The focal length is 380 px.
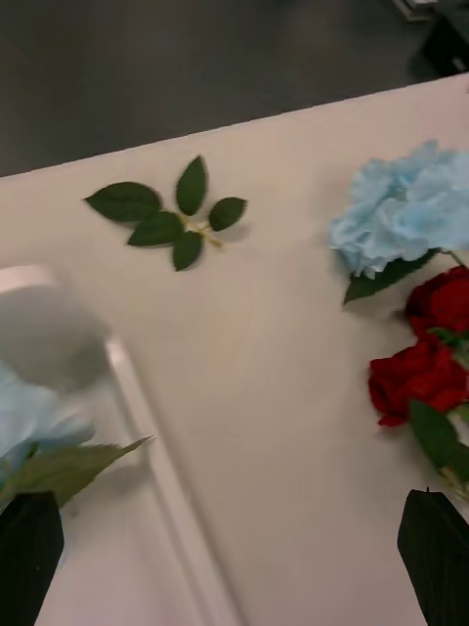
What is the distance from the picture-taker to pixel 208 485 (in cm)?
29.8

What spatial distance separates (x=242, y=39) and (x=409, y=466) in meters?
2.071

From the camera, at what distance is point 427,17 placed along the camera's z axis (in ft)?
7.437

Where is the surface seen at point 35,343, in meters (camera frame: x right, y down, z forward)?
(-0.126, 0.020, 0.244)

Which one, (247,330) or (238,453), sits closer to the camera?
(238,453)

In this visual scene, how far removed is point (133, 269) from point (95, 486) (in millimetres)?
187

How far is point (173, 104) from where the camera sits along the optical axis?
1.532 metres

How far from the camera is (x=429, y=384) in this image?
0.328m

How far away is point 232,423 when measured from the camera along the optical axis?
32.2 cm

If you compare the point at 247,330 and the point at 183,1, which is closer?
the point at 247,330

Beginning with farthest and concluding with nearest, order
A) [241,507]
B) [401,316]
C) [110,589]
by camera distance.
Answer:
1. [401,316]
2. [241,507]
3. [110,589]

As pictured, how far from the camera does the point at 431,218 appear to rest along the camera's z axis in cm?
33.2

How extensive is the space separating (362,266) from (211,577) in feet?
0.987

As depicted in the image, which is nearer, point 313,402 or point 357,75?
point 313,402

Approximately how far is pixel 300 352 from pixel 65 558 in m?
0.242

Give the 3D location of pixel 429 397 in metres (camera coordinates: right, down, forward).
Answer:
(0.169, 0.072, 0.326)

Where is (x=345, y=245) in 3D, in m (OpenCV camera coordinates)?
(0.114, -0.069, 0.387)

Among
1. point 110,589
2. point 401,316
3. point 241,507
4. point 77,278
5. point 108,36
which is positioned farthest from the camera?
point 108,36

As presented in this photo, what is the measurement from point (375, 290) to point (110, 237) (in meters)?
0.264

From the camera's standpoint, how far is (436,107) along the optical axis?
23.13 inches

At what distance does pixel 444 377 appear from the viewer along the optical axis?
334 millimetres

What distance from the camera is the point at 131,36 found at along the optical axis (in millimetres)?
1641

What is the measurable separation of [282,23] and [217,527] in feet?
7.741
